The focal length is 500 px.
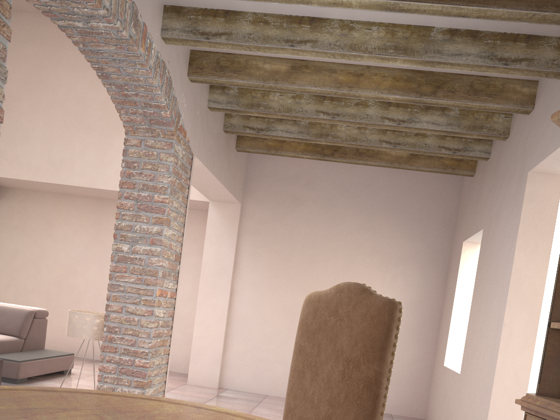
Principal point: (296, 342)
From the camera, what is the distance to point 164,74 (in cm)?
334

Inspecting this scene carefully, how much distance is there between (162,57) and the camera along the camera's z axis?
326 centimetres

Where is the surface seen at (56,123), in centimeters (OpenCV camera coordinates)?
(-298, -272, 616)

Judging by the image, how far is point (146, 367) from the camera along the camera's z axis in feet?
12.4

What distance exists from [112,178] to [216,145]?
2122 mm

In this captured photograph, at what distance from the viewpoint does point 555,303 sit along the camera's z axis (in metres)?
1.93

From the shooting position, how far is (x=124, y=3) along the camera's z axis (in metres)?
2.71

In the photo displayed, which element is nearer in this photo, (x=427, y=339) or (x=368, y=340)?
(x=368, y=340)

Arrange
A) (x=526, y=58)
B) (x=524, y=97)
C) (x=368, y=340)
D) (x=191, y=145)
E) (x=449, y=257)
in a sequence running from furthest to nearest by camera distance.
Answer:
(x=449, y=257), (x=191, y=145), (x=524, y=97), (x=526, y=58), (x=368, y=340)

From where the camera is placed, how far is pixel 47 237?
22.9 feet

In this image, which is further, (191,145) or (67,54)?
(67,54)

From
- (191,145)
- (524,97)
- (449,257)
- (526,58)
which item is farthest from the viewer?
(449,257)

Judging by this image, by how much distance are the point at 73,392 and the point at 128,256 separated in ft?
7.98

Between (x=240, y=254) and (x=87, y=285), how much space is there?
96.7 inches

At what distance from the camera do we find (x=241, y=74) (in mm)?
3668

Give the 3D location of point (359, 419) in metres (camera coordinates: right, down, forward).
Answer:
(0.24, 0.29, 1.87)

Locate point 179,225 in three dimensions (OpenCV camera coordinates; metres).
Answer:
(-0.95, -0.94, 3.99)

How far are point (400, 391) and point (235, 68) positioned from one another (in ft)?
12.6

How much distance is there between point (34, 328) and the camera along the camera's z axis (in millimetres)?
5532

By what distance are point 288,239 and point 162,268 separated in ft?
8.02

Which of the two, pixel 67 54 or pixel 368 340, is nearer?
pixel 368 340

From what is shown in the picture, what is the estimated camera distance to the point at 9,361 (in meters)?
4.79

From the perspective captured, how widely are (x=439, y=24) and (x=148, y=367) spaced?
3001 mm
